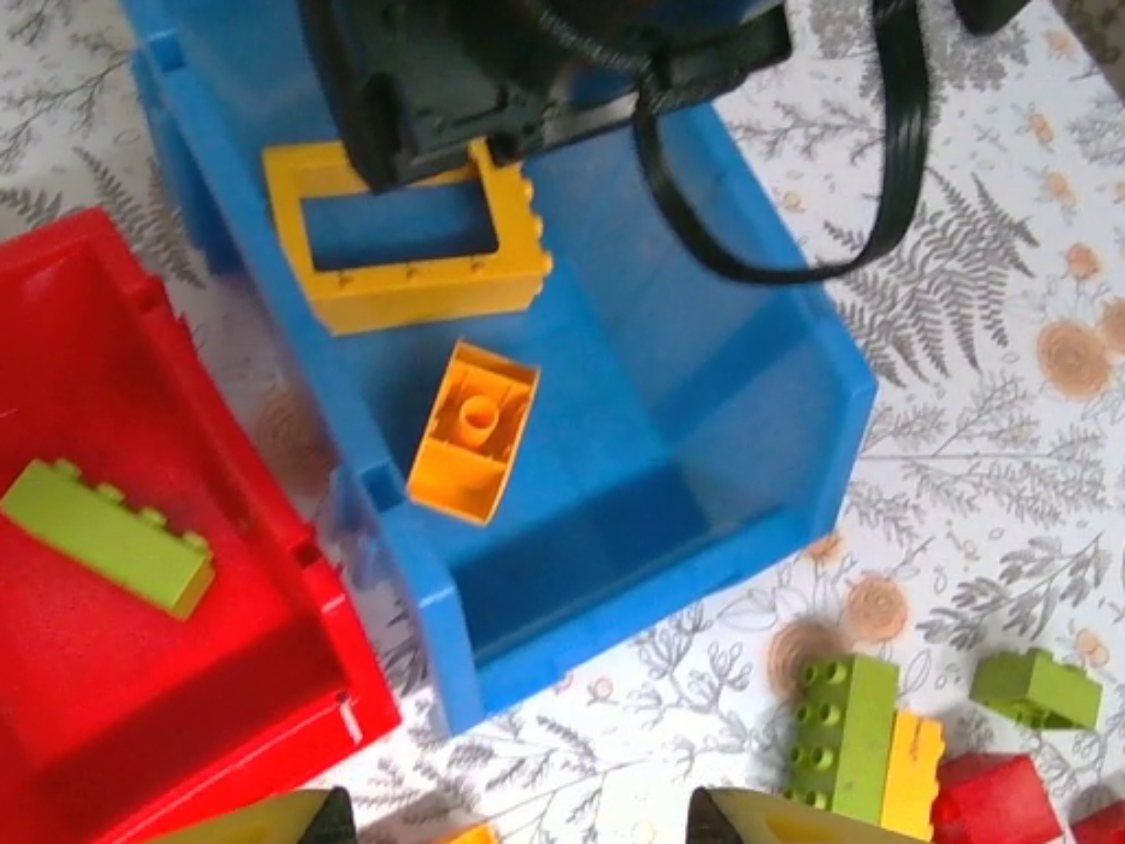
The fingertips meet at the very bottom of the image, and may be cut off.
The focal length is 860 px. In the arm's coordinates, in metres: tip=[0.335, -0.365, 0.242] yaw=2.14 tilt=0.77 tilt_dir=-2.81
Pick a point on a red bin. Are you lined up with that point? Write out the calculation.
Red bin: at (236, 647)
Where the gripper would land if lowered vertically: (379, 791)
Gap right in the picture ≈ -0.052 m
Gap up in the picture ≈ 0.050 m
Picture right, in the arm's axes = (cos(yaw), sin(yaw)) = (cos(2.14), sin(2.14)) = (-0.539, 0.842)
Picture up, in the arm's axes = (-sin(yaw), cos(yaw)) = (-0.842, -0.539)
Move = gap right · picture right + gap up · picture up = -0.052 · (-0.539, 0.842) + 0.050 · (-0.842, -0.539) = (-0.014, -0.071) m
New position = tip + move = (0.335, -0.365) + (-0.014, -0.071) = (0.321, -0.436) m
Length of the move = √((-0.014)² + (-0.071)²) = 0.072 m
Lined up (within 0.02 m)? 0.072 ≥ 0.02, so no
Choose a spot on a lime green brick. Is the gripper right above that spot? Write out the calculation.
Lime green brick: at (104, 532)
Where the gripper would land if lowered vertically: (379, 791)
Gap right in the picture ≈ -0.092 m
Gap up in the picture ≈ 0.080 m
Picture right, in the arm's axes = (cos(yaw), sin(yaw)) = (cos(2.14), sin(2.14)) = (-0.539, 0.842)
Picture up, in the arm's axes = (-sin(yaw), cos(yaw)) = (-0.842, -0.539)
Move = gap right · picture right + gap up · picture up = -0.092 · (-0.539, 0.842) + 0.080 · (-0.842, -0.539) = (-0.018, -0.121) m
New position = tip + move = (0.335, -0.365) + (-0.018, -0.121) = (0.317, -0.486) m
Length of the move = √((-0.018)² + (-0.121)²) = 0.122 m
Lined up (within 0.02 m)? 0.122 ≥ 0.02, so no
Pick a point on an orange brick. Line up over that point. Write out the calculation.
Orange brick: at (473, 427)
Where the gripper would land if lowered vertically: (379, 791)
Gap right in the picture ≈ 0.026 m
Gap up in the picture ≈ 0.124 m
Picture right, in the arm's axes = (cos(yaw), sin(yaw)) = (cos(2.14), sin(2.14)) = (-0.539, 0.842)
Picture up, in the arm's axes = (-sin(yaw), cos(yaw)) = (-0.842, -0.539)
Move = gap right · picture right + gap up · picture up = 0.026 · (-0.539, 0.842) + 0.124 · (-0.842, -0.539) = (-0.118, -0.045) m
New position = tip + move = (0.335, -0.365) + (-0.118, -0.045) = (0.217, -0.410) m
Length of the move = √((-0.118)² + (-0.045)²) = 0.126 m
Lined up to begin with (within 0.02 m)? 0.126 ≥ 0.02, so no
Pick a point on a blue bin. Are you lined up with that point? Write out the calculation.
Blue bin: at (763, 493)
Where the gripper would land if lowered vertically: (379, 791)
Gap right in the picture ≈ 0.129 m
Gap up in the picture ≈ 0.101 m
Picture right, in the arm's axes = (cos(yaw), sin(yaw)) = (cos(2.14), sin(2.14)) = (-0.539, 0.842)
Picture up, in the arm's axes = (-sin(yaw), cos(yaw)) = (-0.842, -0.539)
Move = gap right · picture right + gap up · picture up = 0.129 · (-0.539, 0.842) + 0.101 · (-0.842, -0.539) = (-0.155, 0.054) m
New position = tip + move = (0.335, -0.365) + (-0.155, 0.054) = (0.180, -0.311) m
Length of the move = √((-0.155)² + 0.054²) = 0.164 m
Lined up (within 0.02 m)? 0.164 ≥ 0.02, so no
